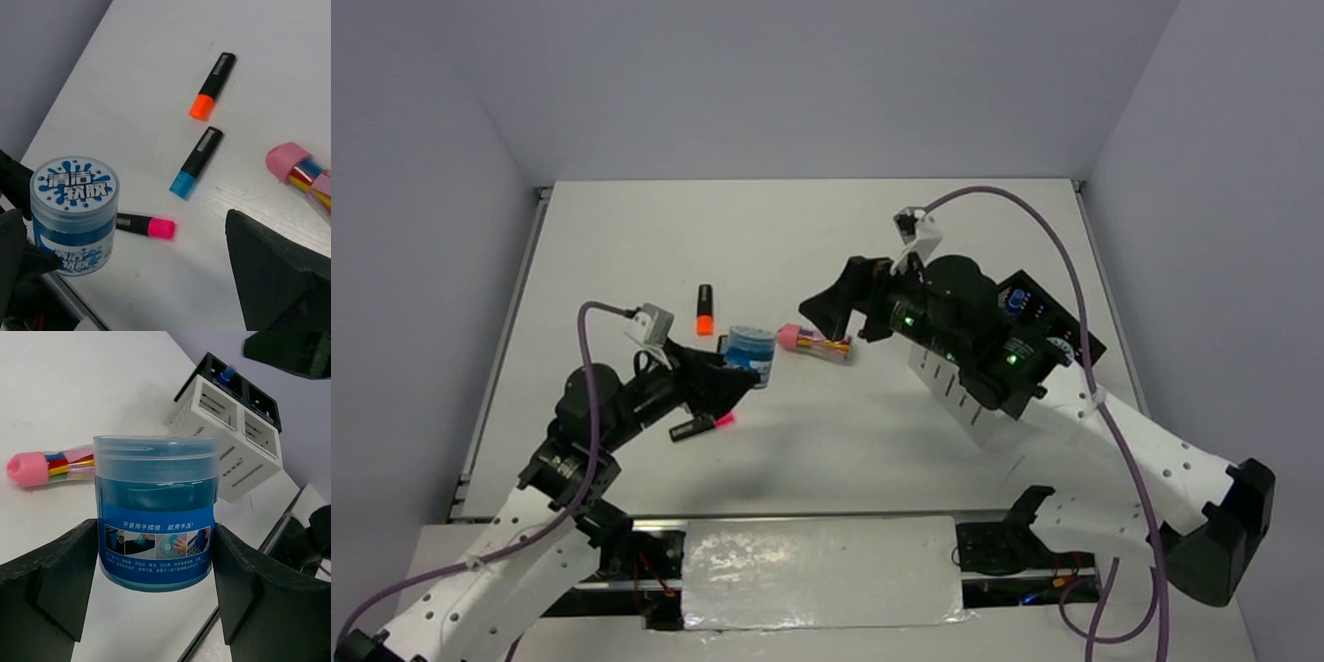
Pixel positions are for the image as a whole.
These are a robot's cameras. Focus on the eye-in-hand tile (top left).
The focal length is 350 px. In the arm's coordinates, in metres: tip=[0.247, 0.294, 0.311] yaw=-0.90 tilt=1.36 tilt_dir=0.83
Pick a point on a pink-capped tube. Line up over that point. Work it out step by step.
Pink-capped tube: pixel (328, 192)
Where the gripper would land: (299, 289)
Offset right in the image ≈ 0.051 m
Offset up in the image ≈ 0.082 m
Image right, in the arm's axes = (cos(yaw), sin(yaw)) = (cos(-0.90), sin(-0.90)) = (0.622, -0.783)
Image up, in the arm's axes = (-sin(yaw), cos(yaw)) = (0.783, 0.622)
Move = offset right × image right + offset up × image up = 0.051 × (0.622, -0.783) + 0.082 × (0.783, 0.622) = (0.096, 0.011) m
Goal = tip + move = (0.247, 0.294) + (0.096, 0.011) = (0.343, 0.305) m
Distance to move = √(0.096² + 0.011²) = 0.097 m
Lined up before the move (within 0.02 m)? 0.097 ≥ 0.02, so no
